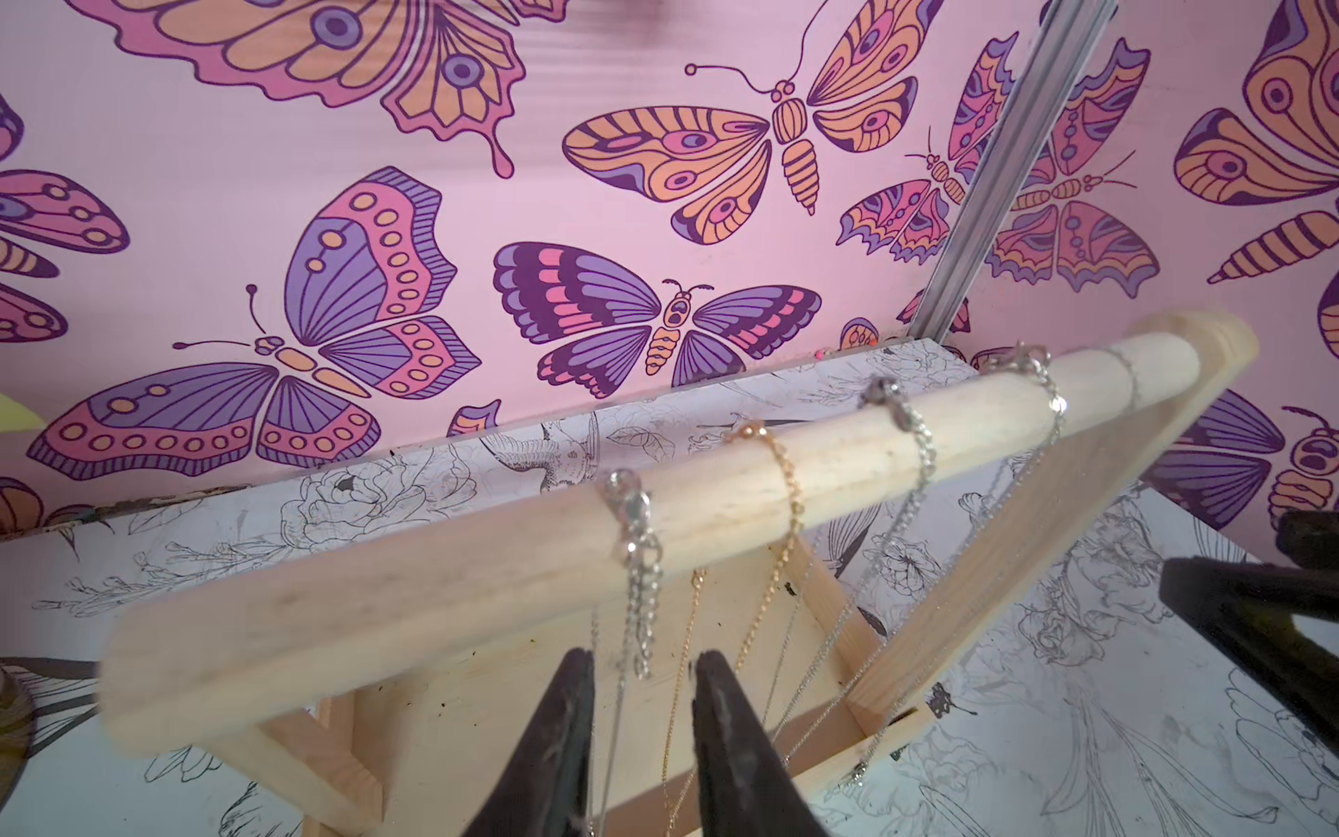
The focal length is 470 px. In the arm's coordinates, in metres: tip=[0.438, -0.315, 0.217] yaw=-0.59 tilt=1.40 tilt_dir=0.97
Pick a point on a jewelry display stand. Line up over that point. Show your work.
Jewelry display stand: pixel (411, 632)
Spot straight below the gripper: (647, 675)
Gap right in the picture ≈ -0.038 m
Gap up in the picture ≈ -0.008 m, ignoring height (the point only appears above the landing spot because of the viewpoint)
Picture right, in the arm's axes = (cos(yaw), sin(yaw)) = (cos(-0.59), sin(-0.59)) = (0.831, -0.556)
Picture up, in the arm's axes = (-sin(yaw), cos(yaw)) = (0.556, 0.831)
Move = gap right × picture right + gap up × picture up = -0.038 × (0.831, -0.556) + (-0.008) × (0.556, 0.831) = (-0.036, 0.014) m
New position = tip + move = (0.438, -0.315) + (-0.036, 0.014) = (0.402, -0.301) m
Distance to move = √((-0.036)² + 0.014²) = 0.039 m
Already lined up (within 0.02 m)? 0.039 ≥ 0.02, so no
